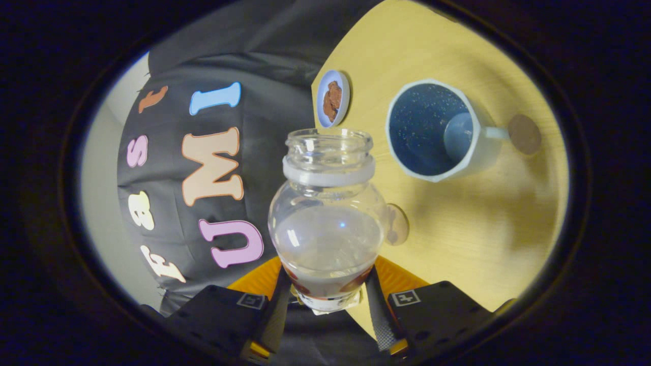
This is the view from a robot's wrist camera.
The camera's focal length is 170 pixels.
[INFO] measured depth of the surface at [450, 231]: 0.15 metres
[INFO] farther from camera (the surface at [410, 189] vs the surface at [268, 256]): the surface at [268, 256]
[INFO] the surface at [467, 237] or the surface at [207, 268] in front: the surface at [467, 237]
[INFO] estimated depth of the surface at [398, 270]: 0.10 metres
